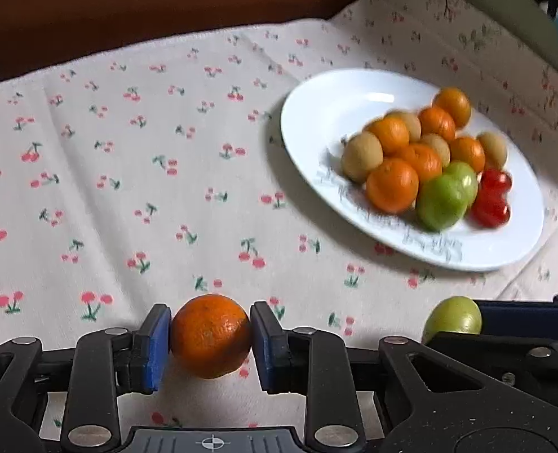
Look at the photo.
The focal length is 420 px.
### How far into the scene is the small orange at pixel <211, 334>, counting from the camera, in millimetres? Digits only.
136

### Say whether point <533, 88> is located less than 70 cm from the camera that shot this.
yes

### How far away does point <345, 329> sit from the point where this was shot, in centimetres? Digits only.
19.5

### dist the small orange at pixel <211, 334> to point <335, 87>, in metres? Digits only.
0.242

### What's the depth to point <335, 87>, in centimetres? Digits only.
31.8

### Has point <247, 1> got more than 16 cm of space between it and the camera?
yes

